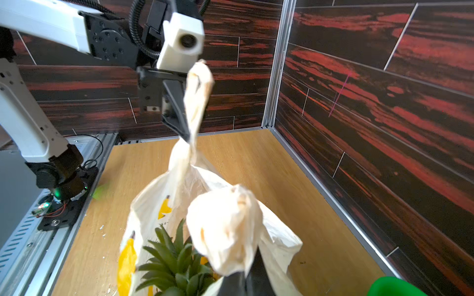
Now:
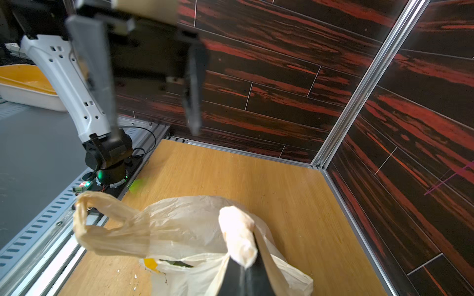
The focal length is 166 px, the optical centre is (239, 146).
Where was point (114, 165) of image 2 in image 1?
[68, 179]
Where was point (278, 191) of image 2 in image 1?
[234, 155]
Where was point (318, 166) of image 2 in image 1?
[267, 125]
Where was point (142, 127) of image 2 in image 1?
[89, 141]
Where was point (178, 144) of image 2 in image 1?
[131, 146]
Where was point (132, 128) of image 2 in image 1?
[78, 144]
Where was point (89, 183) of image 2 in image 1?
[48, 203]
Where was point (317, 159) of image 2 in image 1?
[265, 120]
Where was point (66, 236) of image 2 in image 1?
[41, 252]
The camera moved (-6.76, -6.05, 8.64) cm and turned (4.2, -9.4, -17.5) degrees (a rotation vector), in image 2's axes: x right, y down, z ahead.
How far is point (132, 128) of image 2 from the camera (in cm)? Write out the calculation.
Same point in image 1: (78, 144)
Lens distortion: small
Corrected for the turn = (78, 144) rotated by (-4.2, 9.4, 17.5) degrees = (130, 117)
Disparity in y = 117 - 128 = -11 px
Pixels from centre = 117 - 146 = -29 px
Depth = (focal length * move down - pixels from centre * move ahead) / disparity = (166 * (-6.05) - (-29) * 8.64) / (-11) = (-1004.3 - (-250.56)) / (-11) = -753.74 / (-11) = 68.5 cm
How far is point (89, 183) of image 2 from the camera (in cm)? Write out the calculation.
Same point in image 1: (48, 203)
Lens distortion: small
Corrected for the turn = (48, 203) rotated by (-4.2, 9.4, 17.5) degrees = (91, 158)
Disparity in y = 158 - 183 = -25 px
Pixels from centre = 158 - 146 = 12 px
Depth = (focal length * move down - pixels from centre * move ahead) / disparity = (166 * (-6.05) - 12 * 8.64) / (-25) = (-1004.3 - 103.68) / (-25) = -1107.98 / (-25) = 44.3 cm
